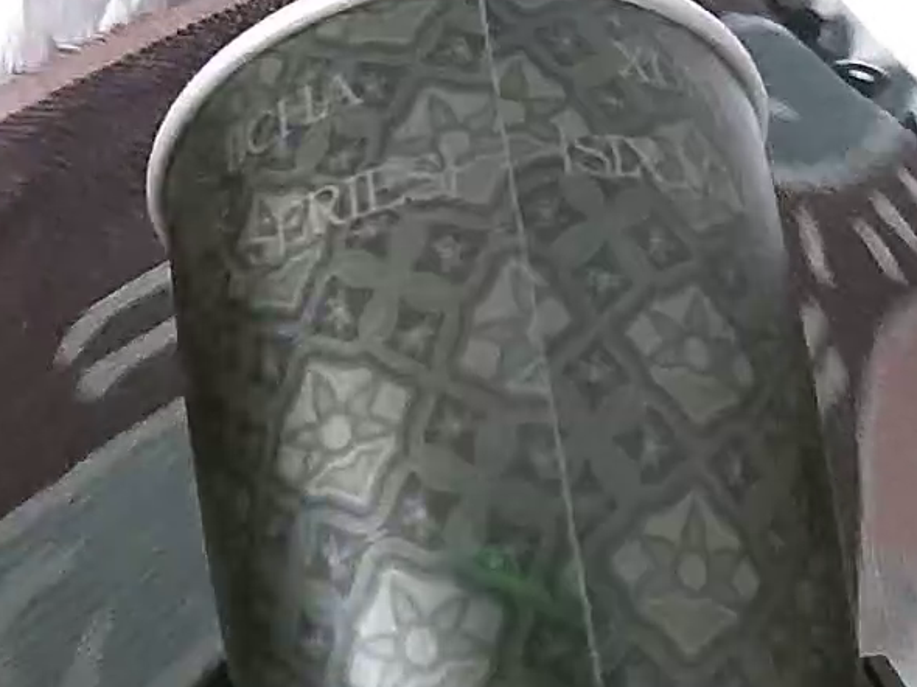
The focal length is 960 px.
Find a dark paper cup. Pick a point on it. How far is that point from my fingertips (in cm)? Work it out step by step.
Where the fingertips would meet: at (556, 680), depth ≈ 12.9 cm
Dark paper cup: at (512, 456), depth ≈ 8.0 cm
Ahead = object depth - fingertip depth = 8.0 - 12.9 = -4.9 cm
Right of the fingertips ≈ -0.4 cm
Down from the fingertips ≈ -3.3 cm
Straight-line distance = √(ahead² + right² + down²) = √((-4.9)² + (-0.4)² + (-3.3)²) = 5.9 cm
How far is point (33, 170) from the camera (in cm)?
23.5
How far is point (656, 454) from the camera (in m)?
0.08
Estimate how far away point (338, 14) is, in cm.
9.0
